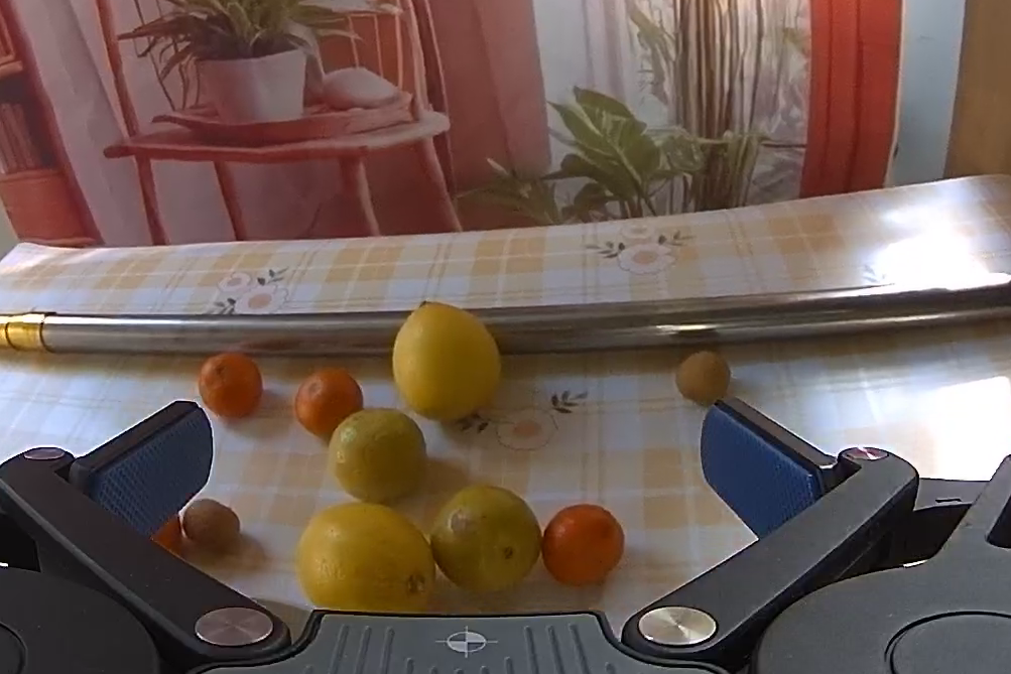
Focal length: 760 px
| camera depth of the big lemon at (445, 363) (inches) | 14.6 |
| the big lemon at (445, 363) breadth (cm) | 5.8 |
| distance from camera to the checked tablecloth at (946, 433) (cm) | 31.6 |
